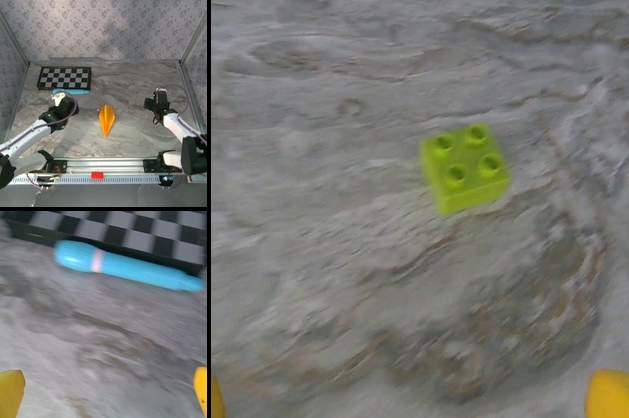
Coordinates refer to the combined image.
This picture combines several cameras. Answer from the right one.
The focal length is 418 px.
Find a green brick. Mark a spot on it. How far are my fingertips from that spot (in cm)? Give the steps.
Where the fingertips would meet: at (404, 393), depth: about 9.3 cm
Green brick: at (465, 168), depth: about 18.2 cm
Forward = object depth - fingertip depth = 18.2 - 9.3 = 8.9 cm
Right of the fingertips: about 2.7 cm
Down from the fingertips: about -6.5 cm
Straight-line distance = sqrt(forward^2 + right^2 + down^2) = sqrt(8.9^2 + 2.7^2 + (-6.5)^2) = 11.3 cm
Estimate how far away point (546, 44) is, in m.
0.235
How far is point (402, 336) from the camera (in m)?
0.178
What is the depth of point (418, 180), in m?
0.204
